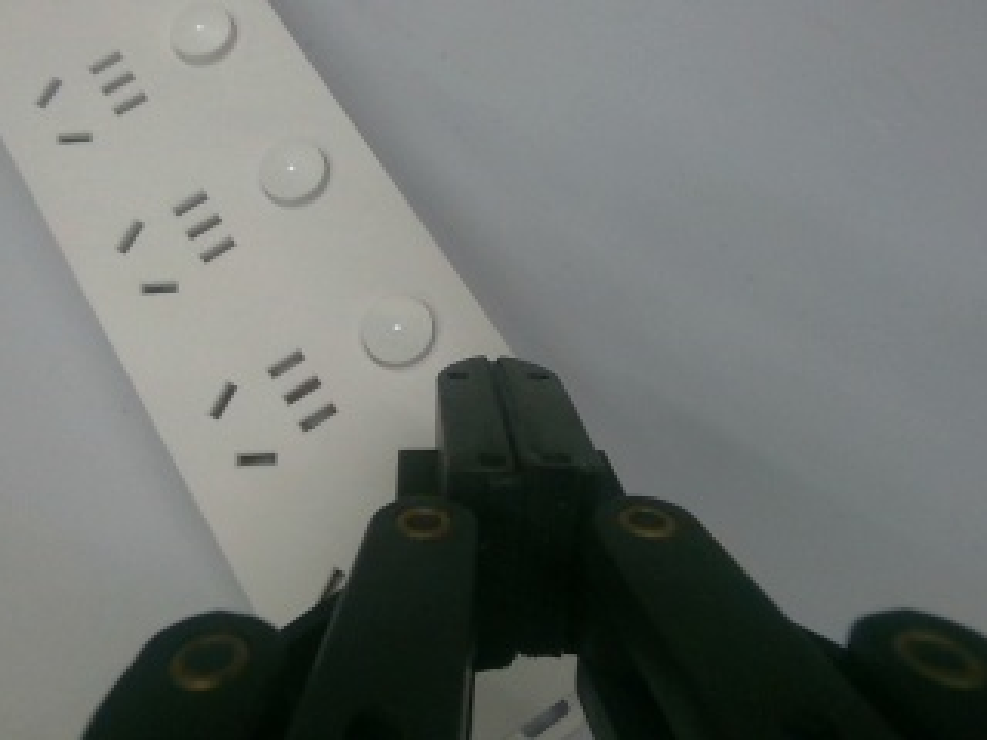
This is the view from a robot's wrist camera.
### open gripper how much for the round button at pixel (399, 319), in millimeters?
approximately 14 millimeters

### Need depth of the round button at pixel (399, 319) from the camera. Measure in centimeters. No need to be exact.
approximately 13 centimeters

